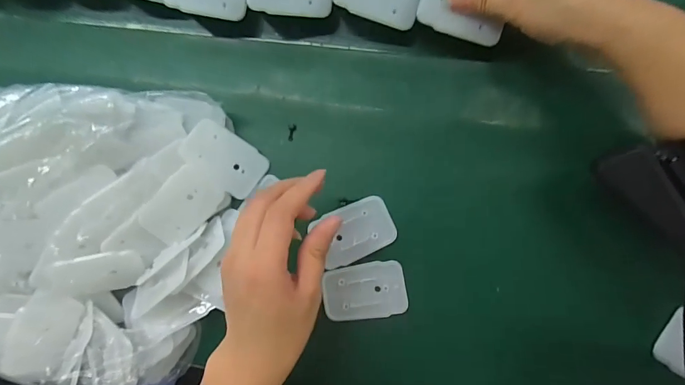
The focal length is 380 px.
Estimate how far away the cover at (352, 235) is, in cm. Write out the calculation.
Endpoints: (308, 233), (381, 198)
Actual size ≈ 6.8 cm
Size in the image = sqrt((381 - 308)^2 + (233 - 198)^2) = 81 px
Distance = focal length * actual size / size in the image = 380 * 6.8 / 81 = 31.9 cm
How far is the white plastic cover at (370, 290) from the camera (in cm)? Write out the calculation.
Endpoints: (322, 291), (406, 291)
Actual size ≈ 7.1 cm
Size in the image = 406 - 322 = 84 px
Distance = focal length * actual size / size in the image = 380 * 7.1 / 84 = 32.1 cm
